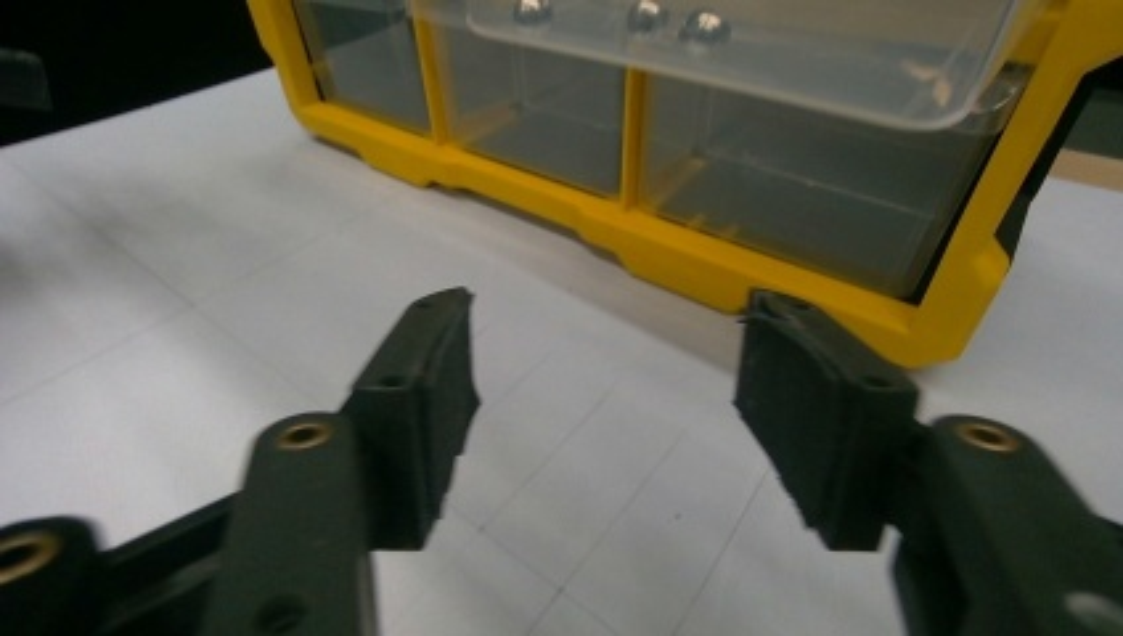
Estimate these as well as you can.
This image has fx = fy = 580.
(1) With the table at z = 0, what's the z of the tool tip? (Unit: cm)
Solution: 7.9 centimetres
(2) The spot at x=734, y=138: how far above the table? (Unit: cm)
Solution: 6.7 centimetres
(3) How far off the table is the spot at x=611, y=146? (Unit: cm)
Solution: 5.0 centimetres
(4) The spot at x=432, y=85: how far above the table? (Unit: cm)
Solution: 5.8 centimetres
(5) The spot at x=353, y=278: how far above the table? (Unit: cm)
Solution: 0.0 centimetres
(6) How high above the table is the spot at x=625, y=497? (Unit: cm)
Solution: 0.0 centimetres
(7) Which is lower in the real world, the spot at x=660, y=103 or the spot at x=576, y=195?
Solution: the spot at x=576, y=195
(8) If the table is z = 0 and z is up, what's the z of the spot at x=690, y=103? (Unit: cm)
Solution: 7.7 centimetres
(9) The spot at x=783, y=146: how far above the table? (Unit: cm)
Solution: 6.8 centimetres
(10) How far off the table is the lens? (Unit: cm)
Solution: 15.9 centimetres
